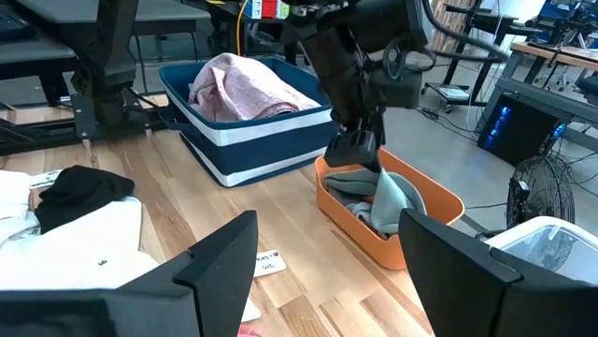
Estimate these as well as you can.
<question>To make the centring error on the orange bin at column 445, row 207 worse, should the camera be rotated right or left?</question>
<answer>left</answer>
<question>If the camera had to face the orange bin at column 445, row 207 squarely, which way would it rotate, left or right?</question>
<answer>right</answer>
